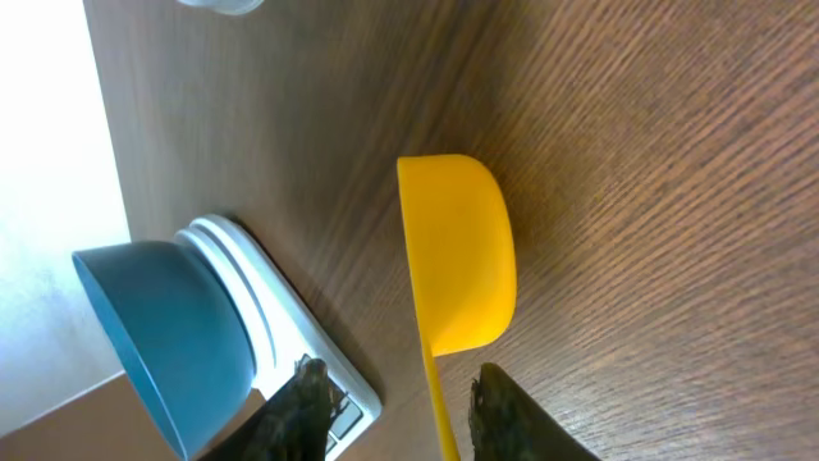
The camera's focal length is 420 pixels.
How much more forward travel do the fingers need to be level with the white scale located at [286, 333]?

Still 15.7 cm.

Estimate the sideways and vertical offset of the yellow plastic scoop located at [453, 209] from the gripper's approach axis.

It's 1.4 cm to the right and 2.5 cm up in the gripper's frame.

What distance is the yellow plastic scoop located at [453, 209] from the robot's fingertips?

Something like 5.2 cm.

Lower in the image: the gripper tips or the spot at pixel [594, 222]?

In the image, the gripper tips appear lower than the spot at pixel [594, 222].

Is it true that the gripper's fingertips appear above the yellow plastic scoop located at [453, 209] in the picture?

No.

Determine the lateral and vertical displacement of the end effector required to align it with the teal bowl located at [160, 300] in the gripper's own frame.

The in-plane displacement from the gripper axis to the teal bowl located at [160, 300] amounts to 15.1 cm to the left and 7.3 cm down.

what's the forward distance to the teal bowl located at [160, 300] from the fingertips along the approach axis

Around 13.9 cm forward.

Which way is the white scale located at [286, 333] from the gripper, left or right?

Left, I think.

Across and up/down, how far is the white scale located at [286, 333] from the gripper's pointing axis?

In the tool frame, pointing the fingers straight at the white scale located at [286, 333] calls for a shift of 8.3 cm to the left and 11.2 cm down.

